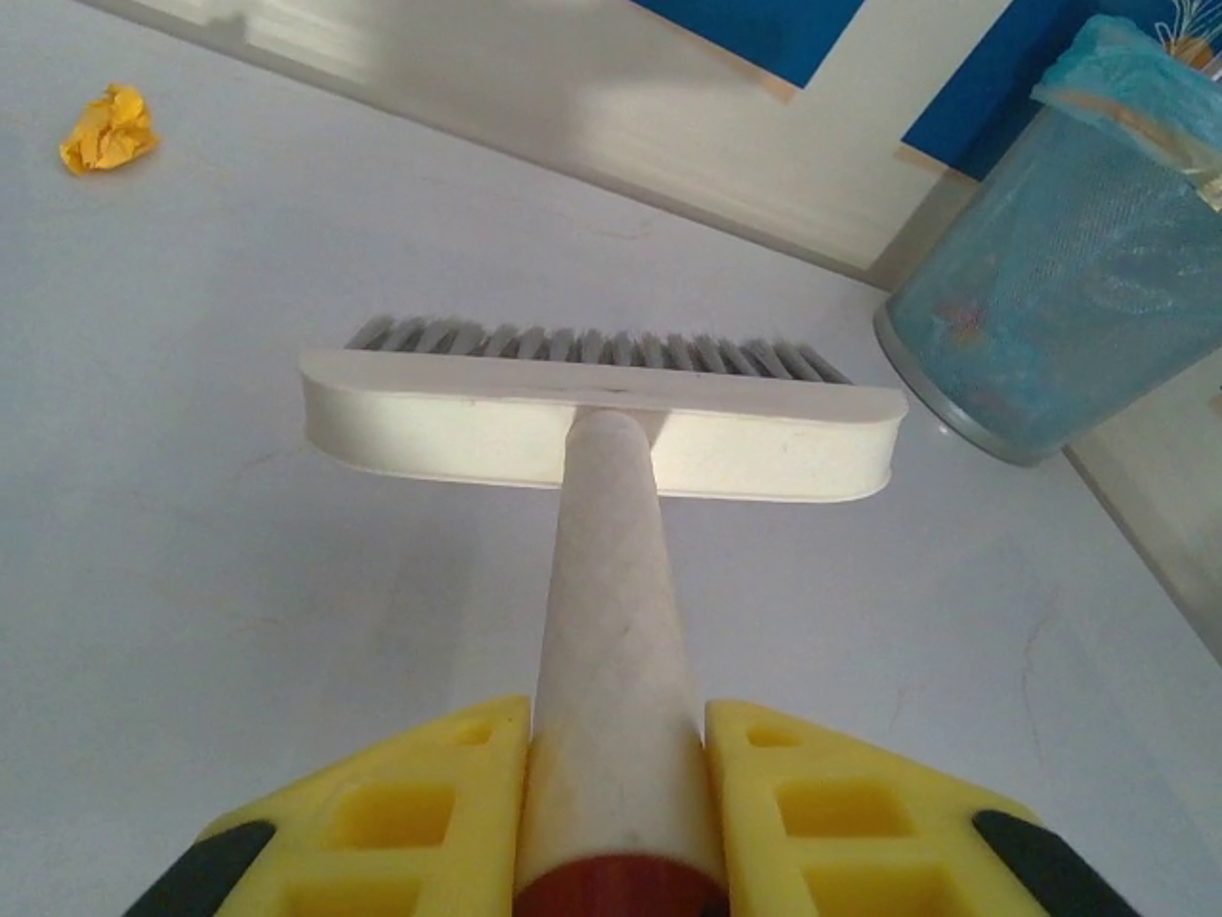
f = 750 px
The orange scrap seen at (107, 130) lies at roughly 0.361 m from the camera.
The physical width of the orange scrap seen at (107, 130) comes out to 0.046 m.
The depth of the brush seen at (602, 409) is 0.173 m.
